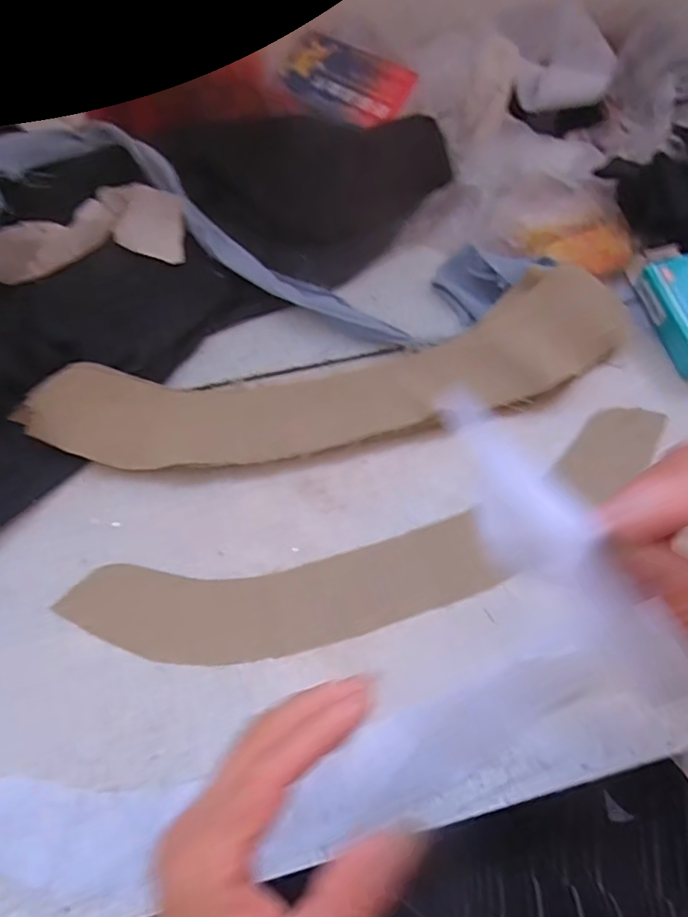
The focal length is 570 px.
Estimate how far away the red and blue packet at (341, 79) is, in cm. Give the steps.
Edges: (287, 59), (406, 104)
Real span ~ 12.3 cm
Apparent span = sqrt((406 - 287)**2 + (104 - 59)**2) = 127 px
Depth = focal length * real span / apparent span = 570 * 12.3 / 127 = 55.2 cm
